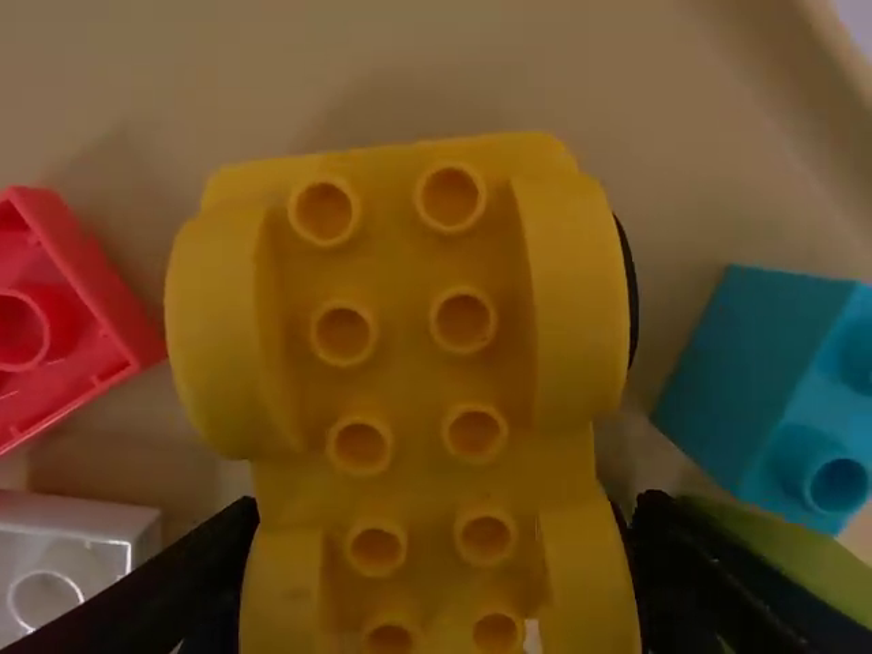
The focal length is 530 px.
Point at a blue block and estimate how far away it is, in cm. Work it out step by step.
Location: (765, 402)
Edge pixels: (741, 497), (838, 281)
Apparent size = sqrt((838 - 741)^2 + (497 - 281)^2) = 237 px
Actual size: about 3.3 cm
Depth = focal length * actual size / apparent size = 530 * 3.3 / 237 = 7.4 cm
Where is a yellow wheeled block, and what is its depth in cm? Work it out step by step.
Location: (398, 319)
Edge pixels: (187, 405), (620, 392)
Apparent size = sqrt((620 - 187)^2 + (405 - 392)^2) = 433 px
Actual size: about 5.4 cm
Depth = focal length * actual size / apparent size = 530 * 5.4 / 433 = 6.6 cm
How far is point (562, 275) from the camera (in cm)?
6.2
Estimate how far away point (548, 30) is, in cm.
8.6
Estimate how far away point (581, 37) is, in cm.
8.6
